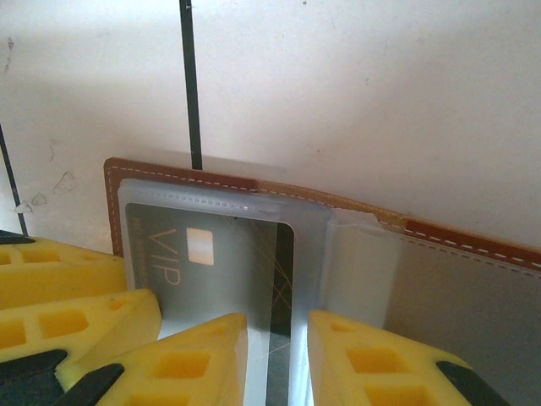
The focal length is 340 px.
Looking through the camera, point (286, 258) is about 8.9 cm away.
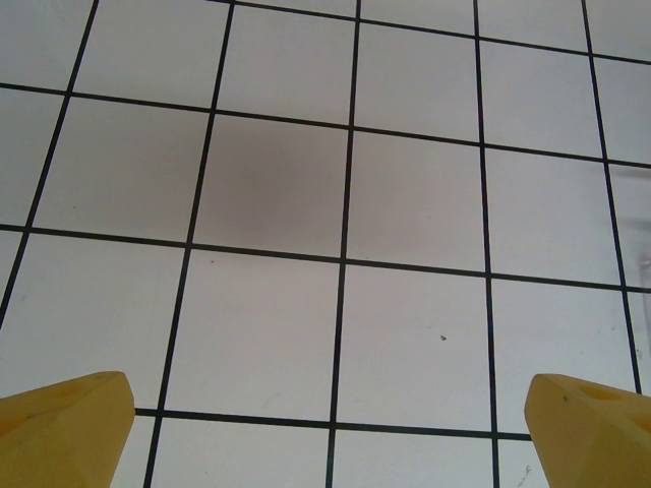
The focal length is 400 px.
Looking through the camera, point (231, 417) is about 23.2 cm away.
